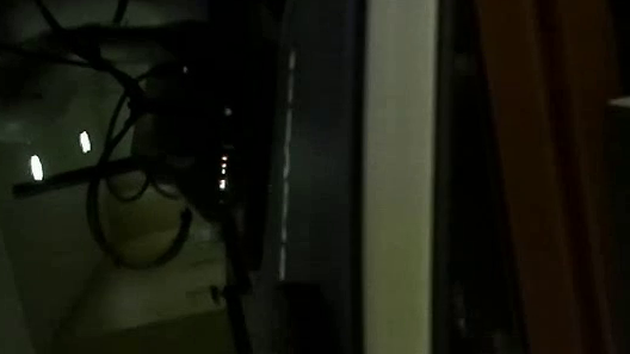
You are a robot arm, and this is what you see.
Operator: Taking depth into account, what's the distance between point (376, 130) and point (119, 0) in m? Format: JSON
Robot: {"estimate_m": 1.34}
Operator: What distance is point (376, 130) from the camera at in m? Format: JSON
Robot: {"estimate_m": 0.13}
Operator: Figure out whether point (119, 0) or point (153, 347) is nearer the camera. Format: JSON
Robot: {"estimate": "point (119, 0)"}
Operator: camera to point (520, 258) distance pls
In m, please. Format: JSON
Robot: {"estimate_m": 0.44}
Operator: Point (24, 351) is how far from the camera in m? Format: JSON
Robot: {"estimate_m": 3.95}
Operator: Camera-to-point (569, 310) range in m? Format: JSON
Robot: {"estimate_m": 0.43}
